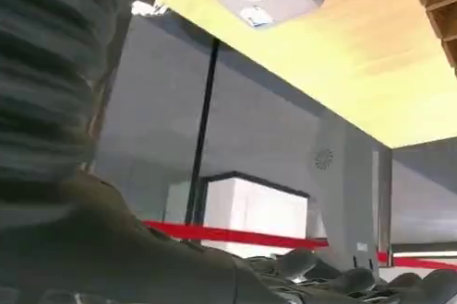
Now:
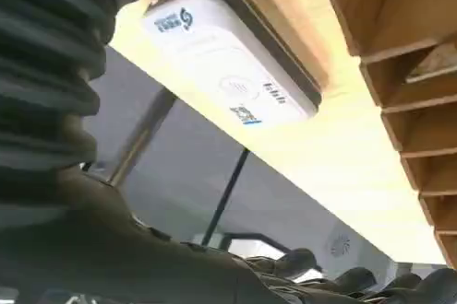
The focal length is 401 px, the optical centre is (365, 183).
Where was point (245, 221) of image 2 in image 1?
[220, 163]
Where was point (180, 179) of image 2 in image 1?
[141, 131]
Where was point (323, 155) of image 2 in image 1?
[323, 49]
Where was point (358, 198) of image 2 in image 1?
[356, 88]
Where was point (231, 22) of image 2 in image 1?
out of view
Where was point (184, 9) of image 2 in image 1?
out of view
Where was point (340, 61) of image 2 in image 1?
out of view
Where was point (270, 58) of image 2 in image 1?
out of view
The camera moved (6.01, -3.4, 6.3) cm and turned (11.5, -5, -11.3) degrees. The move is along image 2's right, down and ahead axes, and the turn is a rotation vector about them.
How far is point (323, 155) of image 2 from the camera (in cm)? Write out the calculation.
Same point in image 1: (323, 49)
Lens distortion: small
Corrected for the turn = (323, 49) rotated by (-11.5, 5, 11.3) degrees = (377, 132)
Parallax in x = 377 - 323 = 54 px
Pixels from centre = 377 - 365 = 12 px
Depth = (focal length · move right - pixels from centre · move ahead) / parallax = (401 · 6.01 - 12 · 6.3) / 54 = (2410.01 - 75.6) / 54 = 2334.41 / 54 = 43.2 cm
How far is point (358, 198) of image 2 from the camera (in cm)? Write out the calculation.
Same point in image 1: (356, 88)
Lens distortion: small
Corrected for the turn = (356, 88) rotated by (-11.5, 5, 11.3) degrees = (401, 173)
Parallax in x = 401 - 358 = 43 px
Pixels from centre = 401 - 365 = 36 px
Depth = (focal length · move right - pixels from centre · move ahead) / parallax = (401 · 6.01 - 36 · 6.3) / 43 = (2410.01 - 226.8) / 43 = 2183.21 / 43 = 50.8 cm
